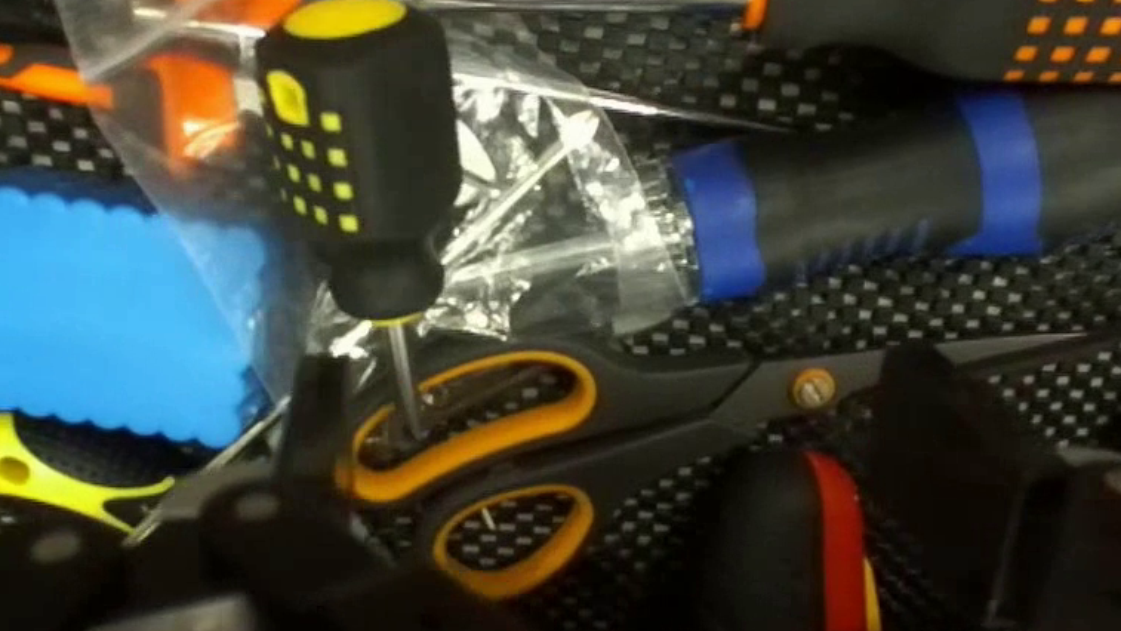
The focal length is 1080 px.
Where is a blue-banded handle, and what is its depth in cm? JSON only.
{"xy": [935, 191], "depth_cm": 20.5}
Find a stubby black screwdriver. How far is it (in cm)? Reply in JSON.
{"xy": [367, 147], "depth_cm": 16.9}
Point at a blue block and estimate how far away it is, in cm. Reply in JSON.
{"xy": [96, 310], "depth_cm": 20.8}
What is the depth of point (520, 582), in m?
0.266
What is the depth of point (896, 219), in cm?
20.7
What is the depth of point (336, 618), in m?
0.094
